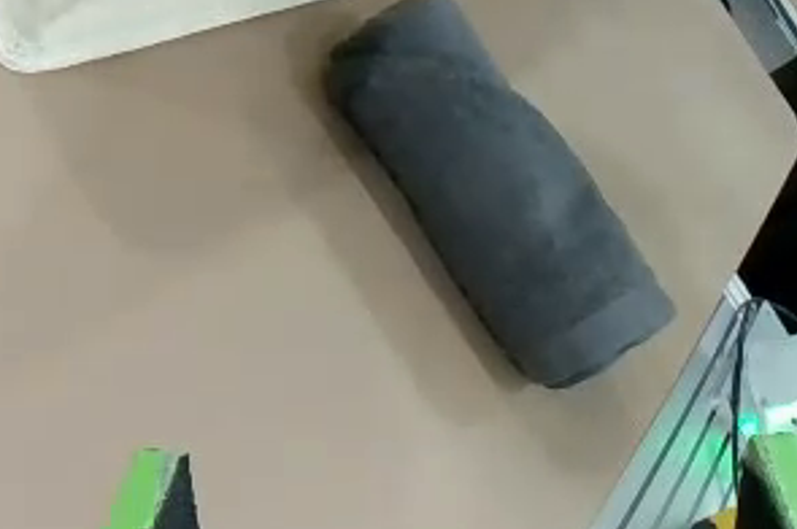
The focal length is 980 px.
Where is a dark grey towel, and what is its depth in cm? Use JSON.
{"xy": [544, 260], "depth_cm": 46.6}
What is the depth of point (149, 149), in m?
0.404
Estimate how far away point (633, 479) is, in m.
0.806
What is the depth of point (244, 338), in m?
0.395
